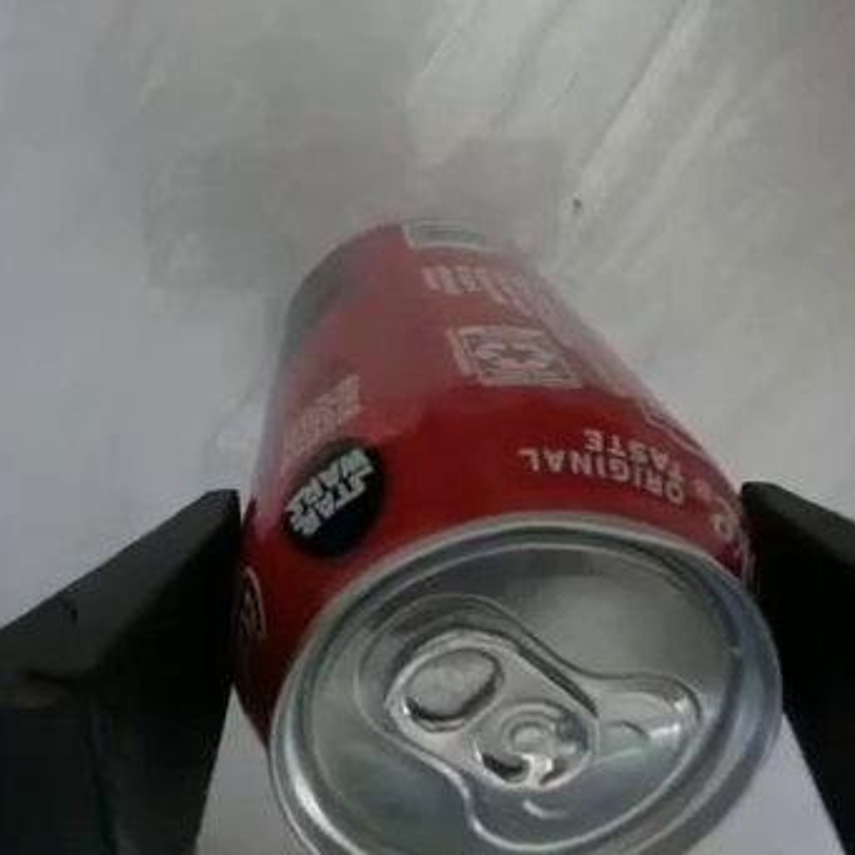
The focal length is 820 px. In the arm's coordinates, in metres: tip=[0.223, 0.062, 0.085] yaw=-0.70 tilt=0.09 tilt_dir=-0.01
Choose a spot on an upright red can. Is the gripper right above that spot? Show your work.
Upright red can: at (472, 457)
Going straight down, the gripper lands at: (500, 544)
Gap right in the picture ≈ -0.007 m
Gap up in the picture ≈ 0.022 m
Picture right, in the arm's axes = (cos(yaw), sin(yaw)) = (cos(-0.70), sin(-0.70)) = (0.765, -0.644)
Picture up, in the arm's axes = (-sin(yaw), cos(yaw)) = (0.644, 0.765)
Move = gap right × picture right + gap up × picture up = -0.007 × (0.765, -0.644) + 0.022 × (0.644, 0.765) = (0.009, 0.021) m
Goal = tip + move = (0.223, 0.062) + (0.009, 0.021) = (0.232, 0.083) m
Distance to move = √(0.009² + 0.021²) = 0.023 m
Lined up (within 0.02 m)? 0.023 ≥ 0.02, so no
